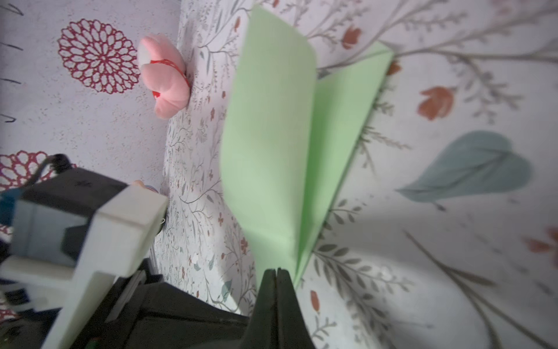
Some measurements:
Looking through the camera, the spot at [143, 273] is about fifteen centimetres away.
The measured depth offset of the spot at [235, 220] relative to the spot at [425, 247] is twelve centimetres.
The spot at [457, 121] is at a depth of seven centimetres.
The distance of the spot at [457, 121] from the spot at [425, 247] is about four centimetres.
